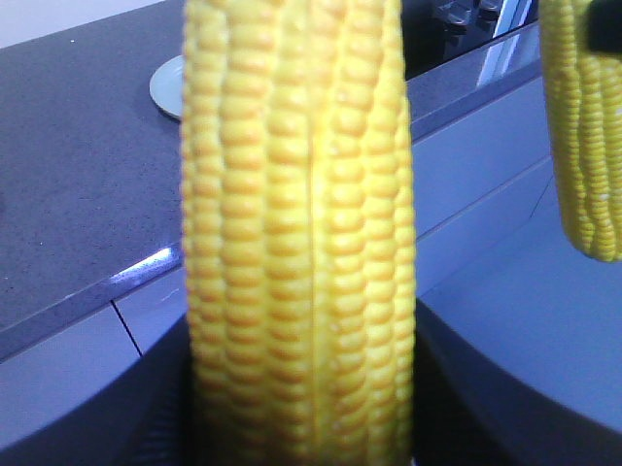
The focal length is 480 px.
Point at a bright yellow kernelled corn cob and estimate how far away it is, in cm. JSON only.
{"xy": [298, 235], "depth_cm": 8.5}
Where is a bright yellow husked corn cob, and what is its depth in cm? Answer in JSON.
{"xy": [581, 77], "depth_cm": 22.5}
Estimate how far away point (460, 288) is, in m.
1.352
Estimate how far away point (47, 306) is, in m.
0.485
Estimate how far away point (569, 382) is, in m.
1.180
